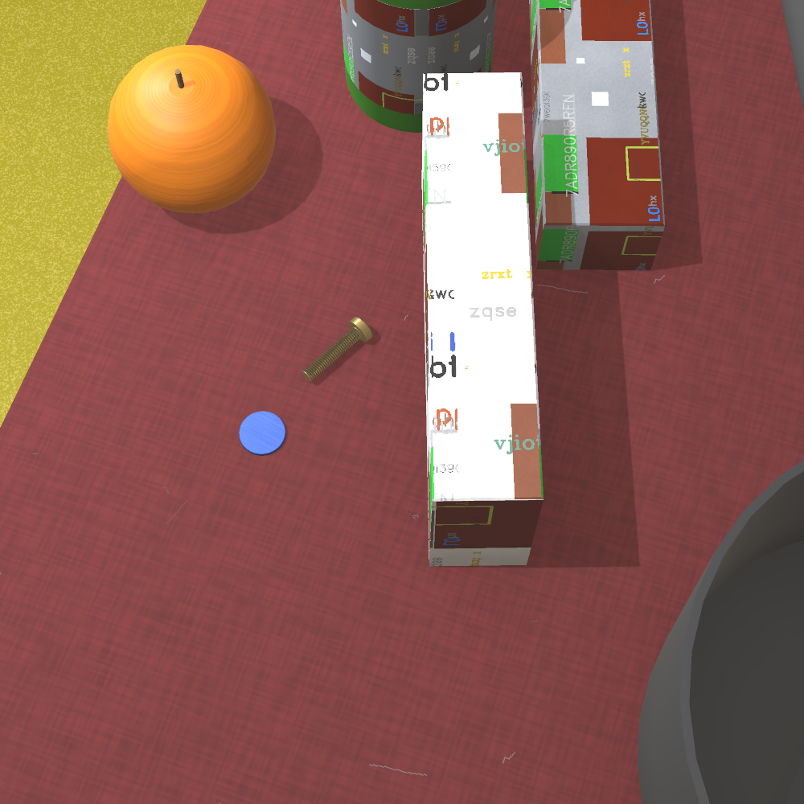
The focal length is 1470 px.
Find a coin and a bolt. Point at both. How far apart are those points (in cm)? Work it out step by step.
Coin: at (262, 433), depth ≈ 61.8 cm
Bolt: at (339, 347), depth ≈ 62.7 cm
Offset in the image plane ≈ 4.8 cm
Depth offset = 62.7 - 61.8 = 0.9 cm
Total distance = sqrt(offset in the image plane^2 + depth offset^2) = sqrt(4.8^2 + 0.9^2) = 4.9 cm
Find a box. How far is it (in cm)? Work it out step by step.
Pixel: (478, 322)
Edge pixels: (477, 73), (486, 564)
Size in the image = sqrt((486 - 477)^2 + (564 - 73)^2) = 491 px
Physical size ≈ 19.6 cm
Distance = focal length * physical size / size in the image = 1470 * 19.6 / 491 = 58.7 cm
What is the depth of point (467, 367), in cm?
53.9
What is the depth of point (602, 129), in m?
0.63
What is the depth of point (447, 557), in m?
0.59
